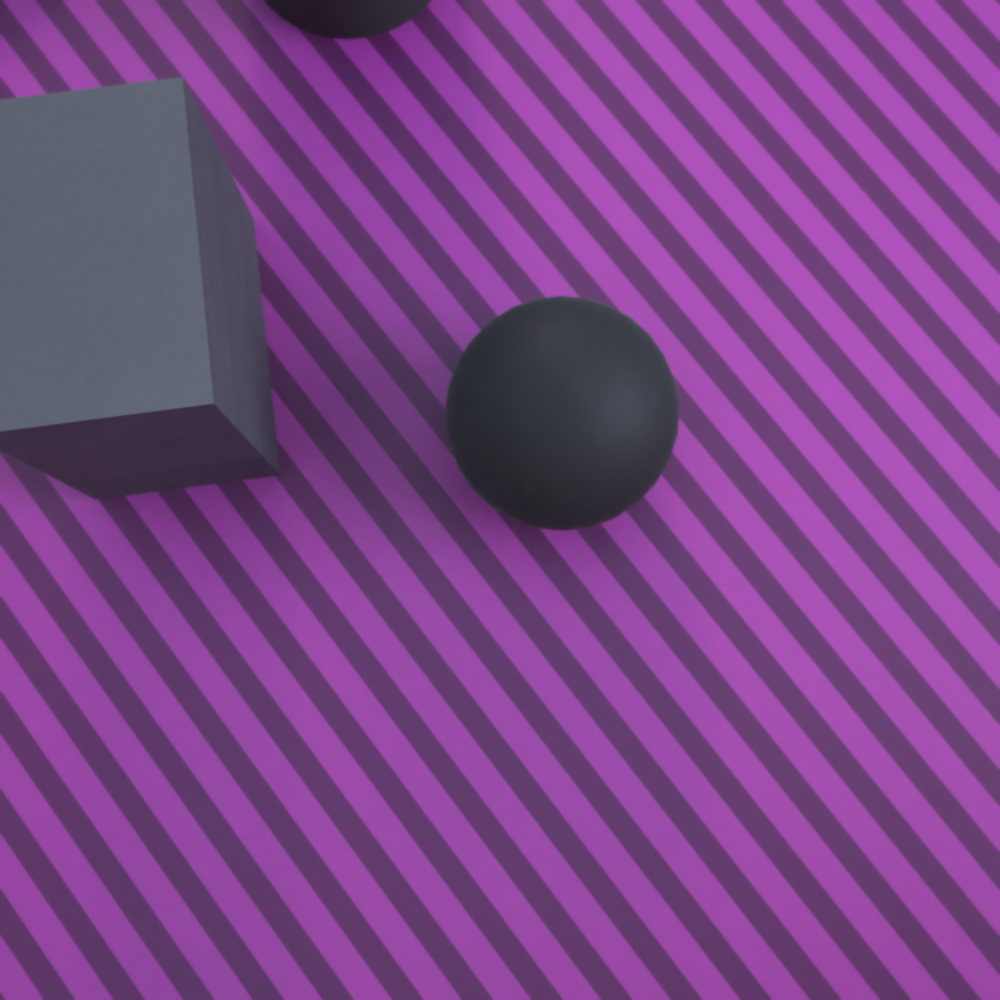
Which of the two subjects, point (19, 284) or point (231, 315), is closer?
point (19, 284)

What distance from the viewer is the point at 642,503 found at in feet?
0.779

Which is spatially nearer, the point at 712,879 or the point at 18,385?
the point at 18,385

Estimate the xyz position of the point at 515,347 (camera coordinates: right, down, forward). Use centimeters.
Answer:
(0.3, -2.6, 20.2)

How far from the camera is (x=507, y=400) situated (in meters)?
0.200

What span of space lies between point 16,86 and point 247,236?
0.066 meters

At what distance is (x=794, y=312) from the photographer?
0.802ft

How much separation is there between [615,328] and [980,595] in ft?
0.308

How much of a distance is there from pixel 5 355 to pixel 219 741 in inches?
3.37

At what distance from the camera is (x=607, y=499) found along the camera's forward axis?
20.6 cm

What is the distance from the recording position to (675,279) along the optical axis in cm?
24.6

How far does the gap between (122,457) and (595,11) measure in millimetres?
140

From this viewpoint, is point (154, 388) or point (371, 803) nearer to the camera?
point (154, 388)

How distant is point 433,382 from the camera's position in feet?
0.793

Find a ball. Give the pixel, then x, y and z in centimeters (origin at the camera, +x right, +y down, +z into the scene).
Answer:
(562, 413), at (1.0, -1.4, 19.7)

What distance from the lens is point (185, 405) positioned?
18.3 centimetres

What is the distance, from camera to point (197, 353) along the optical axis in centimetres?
18.4

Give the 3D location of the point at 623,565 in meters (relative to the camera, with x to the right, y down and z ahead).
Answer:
(0.024, 0.013, 0.235)
